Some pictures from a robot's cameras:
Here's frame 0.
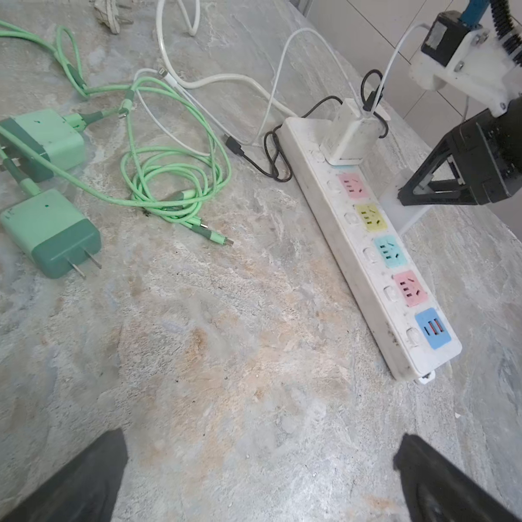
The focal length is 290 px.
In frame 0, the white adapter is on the right.
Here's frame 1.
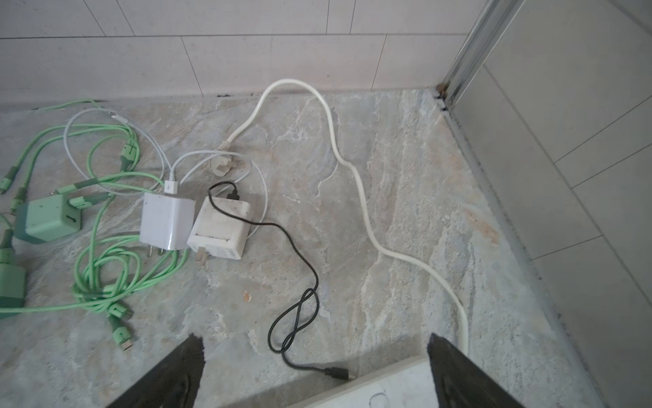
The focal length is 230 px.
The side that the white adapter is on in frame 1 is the left.
